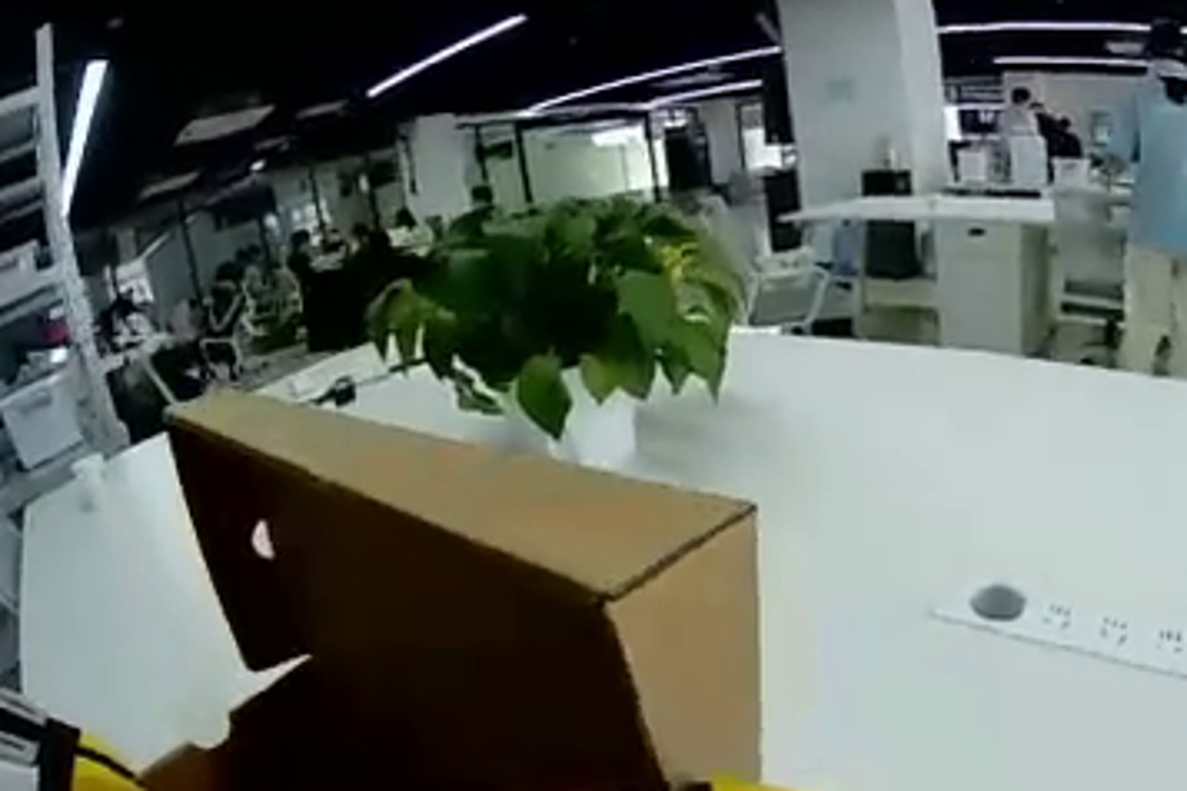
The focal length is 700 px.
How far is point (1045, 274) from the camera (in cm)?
278.0
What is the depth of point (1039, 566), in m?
0.481
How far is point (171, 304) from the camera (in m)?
4.656
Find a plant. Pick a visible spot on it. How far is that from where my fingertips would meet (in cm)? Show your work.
Where the fingertips would meet: pixel (743, 761), depth: about 12.8 cm
Plant: pixel (610, 290), depth: about 62.6 cm
Ahead = object depth - fingertip depth = 62.6 - 12.8 = 49.8 cm
Right of the fingertips: about -8.0 cm
Down from the fingertips: about -22.5 cm
Straight-line distance = sqrt(ahead^2 + right^2 + down^2) = sqrt(49.8^2 + (-8.0)^2 + (-22.5)^2) = 55.2 cm
